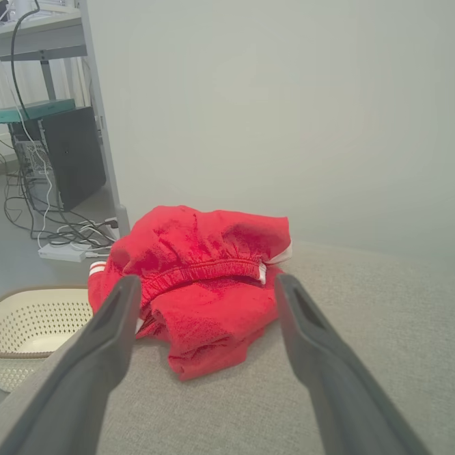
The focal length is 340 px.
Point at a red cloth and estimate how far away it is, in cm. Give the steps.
Position in the image: (201, 255)
Edges: (176, 372), (196, 210)
Size in pixels = √((196 − 176)² + (372 − 210)²) = 163 px
Physical size ≈ 15.0 cm
Depth = focal length × physical size / size in pixels = 340 × 15.0 / 163 = 31.3 cm
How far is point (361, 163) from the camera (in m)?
0.688
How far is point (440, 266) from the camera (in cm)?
43.8
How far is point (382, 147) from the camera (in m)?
0.659
